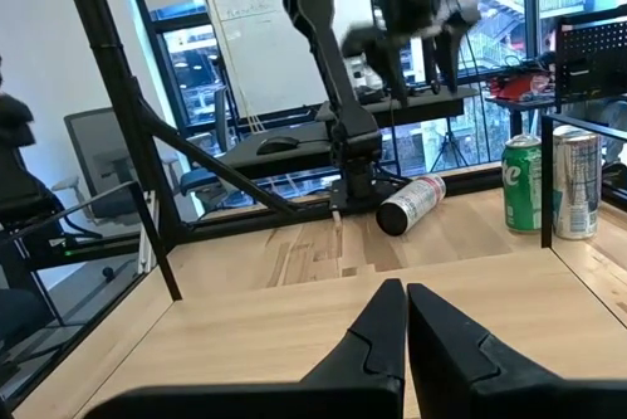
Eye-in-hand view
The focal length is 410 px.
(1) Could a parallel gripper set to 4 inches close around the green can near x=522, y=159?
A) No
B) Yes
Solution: B)
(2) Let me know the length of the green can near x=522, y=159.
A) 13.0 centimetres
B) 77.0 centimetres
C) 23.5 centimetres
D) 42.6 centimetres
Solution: A)
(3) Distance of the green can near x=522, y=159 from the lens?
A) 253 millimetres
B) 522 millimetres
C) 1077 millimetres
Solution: B)
